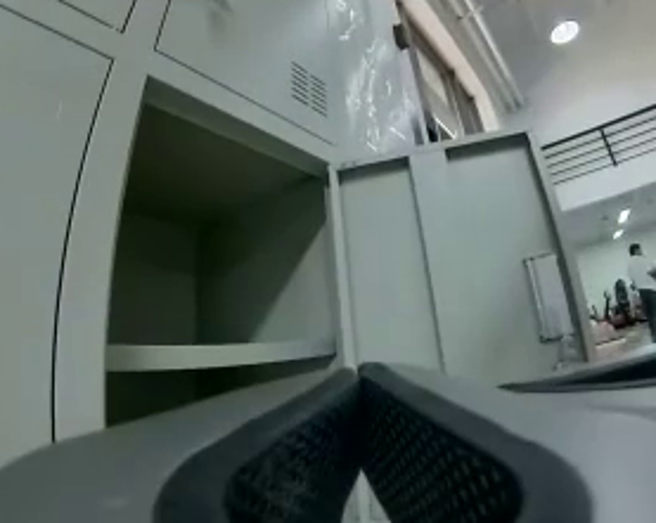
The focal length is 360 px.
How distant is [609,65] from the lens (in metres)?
3.90

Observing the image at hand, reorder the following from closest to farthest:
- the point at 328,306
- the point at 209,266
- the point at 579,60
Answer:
the point at 328,306, the point at 209,266, the point at 579,60

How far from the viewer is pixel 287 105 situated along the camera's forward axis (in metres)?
0.39

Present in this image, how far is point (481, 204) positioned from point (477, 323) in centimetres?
13.0

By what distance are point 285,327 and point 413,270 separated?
0.23 meters

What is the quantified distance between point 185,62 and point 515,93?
600.2 cm

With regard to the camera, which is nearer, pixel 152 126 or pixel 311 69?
pixel 152 126

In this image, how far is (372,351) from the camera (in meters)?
0.39

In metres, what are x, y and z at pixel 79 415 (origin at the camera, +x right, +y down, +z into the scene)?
(-0.143, 0.094, 0.187)

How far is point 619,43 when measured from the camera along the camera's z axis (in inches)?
147.26

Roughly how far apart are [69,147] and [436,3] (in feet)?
15.24

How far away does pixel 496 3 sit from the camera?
366.2 centimetres

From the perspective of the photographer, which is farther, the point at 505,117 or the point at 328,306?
the point at 505,117

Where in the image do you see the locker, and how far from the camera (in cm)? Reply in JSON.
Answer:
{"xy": [209, 296], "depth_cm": 66.2}

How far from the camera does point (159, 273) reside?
645 millimetres

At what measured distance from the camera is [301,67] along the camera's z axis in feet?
1.38

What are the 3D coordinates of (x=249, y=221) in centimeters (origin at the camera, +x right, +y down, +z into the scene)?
(-13.4, -6.7, 60.5)

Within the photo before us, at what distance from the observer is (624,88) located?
384.4 centimetres
